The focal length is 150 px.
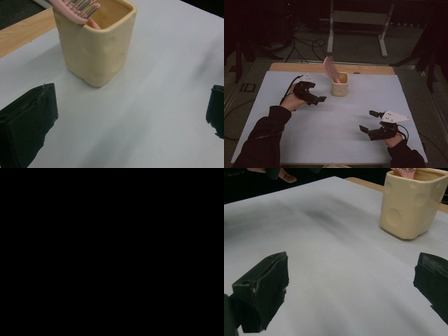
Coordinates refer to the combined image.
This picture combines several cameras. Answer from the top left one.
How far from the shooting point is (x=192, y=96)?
25.4 centimetres

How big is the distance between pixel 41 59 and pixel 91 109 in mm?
133

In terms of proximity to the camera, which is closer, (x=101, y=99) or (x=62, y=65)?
(x=101, y=99)

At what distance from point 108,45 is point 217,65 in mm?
254

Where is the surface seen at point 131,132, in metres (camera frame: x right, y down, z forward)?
(0.027, 0.068, 0.210)

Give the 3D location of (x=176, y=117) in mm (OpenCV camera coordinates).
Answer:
(98, 51, 229)

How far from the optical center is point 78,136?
0.661 ft

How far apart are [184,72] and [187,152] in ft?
0.482

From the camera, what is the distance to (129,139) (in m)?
0.204

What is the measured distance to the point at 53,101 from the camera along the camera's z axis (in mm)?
82

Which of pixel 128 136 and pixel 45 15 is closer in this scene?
pixel 128 136

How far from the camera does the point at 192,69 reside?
11.39 inches

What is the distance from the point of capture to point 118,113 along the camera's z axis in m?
0.225

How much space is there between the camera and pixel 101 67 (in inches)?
7.93

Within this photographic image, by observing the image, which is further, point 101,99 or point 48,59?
point 48,59

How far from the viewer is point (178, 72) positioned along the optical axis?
0.282m

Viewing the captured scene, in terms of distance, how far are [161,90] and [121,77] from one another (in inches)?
2.80
